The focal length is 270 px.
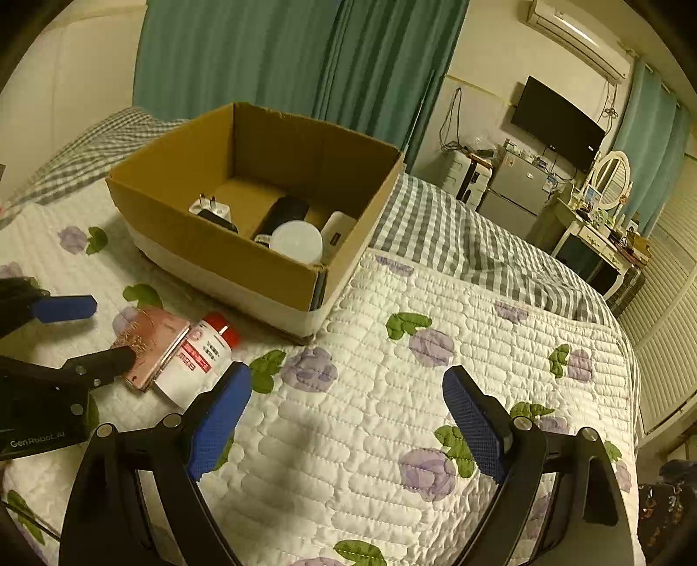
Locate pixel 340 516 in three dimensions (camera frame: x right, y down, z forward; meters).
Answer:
(-0.005, 0.143, 0.127)

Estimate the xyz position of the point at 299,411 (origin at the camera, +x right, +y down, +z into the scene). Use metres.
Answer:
(-0.033, 0.082, 0.171)

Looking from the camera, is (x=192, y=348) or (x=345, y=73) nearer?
(x=192, y=348)

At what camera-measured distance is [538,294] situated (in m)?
0.28

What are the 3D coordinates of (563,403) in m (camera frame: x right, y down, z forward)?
(0.216, 0.111, 0.187)

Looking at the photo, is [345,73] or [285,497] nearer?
[285,497]

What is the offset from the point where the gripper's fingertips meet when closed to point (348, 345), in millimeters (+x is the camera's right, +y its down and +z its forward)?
(-1, 7, 89)

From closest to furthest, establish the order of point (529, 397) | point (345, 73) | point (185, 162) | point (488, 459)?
point (488, 459), point (529, 397), point (185, 162), point (345, 73)

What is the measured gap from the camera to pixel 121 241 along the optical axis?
0.712ft

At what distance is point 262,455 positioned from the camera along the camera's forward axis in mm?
147

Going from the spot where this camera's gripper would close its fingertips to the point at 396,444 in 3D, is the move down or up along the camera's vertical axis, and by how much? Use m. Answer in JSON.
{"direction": "down", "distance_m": 0.070}

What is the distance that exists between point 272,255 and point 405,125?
212.1 centimetres

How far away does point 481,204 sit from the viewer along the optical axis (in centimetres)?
151.1

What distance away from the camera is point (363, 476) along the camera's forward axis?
0.15 meters

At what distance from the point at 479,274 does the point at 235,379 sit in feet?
0.99

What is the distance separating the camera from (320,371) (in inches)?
7.64

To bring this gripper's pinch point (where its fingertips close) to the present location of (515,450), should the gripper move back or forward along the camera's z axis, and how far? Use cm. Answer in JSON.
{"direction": "back", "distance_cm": 7.3}

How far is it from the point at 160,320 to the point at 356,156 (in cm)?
24.6

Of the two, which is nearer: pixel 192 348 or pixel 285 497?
pixel 285 497

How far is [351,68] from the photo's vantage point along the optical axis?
1559mm

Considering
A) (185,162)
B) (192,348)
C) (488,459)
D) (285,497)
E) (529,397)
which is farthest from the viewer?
(185,162)

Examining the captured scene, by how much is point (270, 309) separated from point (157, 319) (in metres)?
0.10

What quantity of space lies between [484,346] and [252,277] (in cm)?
21.9

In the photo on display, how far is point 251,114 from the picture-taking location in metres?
0.25

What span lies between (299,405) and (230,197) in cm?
26.1

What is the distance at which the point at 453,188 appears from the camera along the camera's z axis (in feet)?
4.90

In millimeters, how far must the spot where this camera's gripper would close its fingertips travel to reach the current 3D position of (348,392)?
69
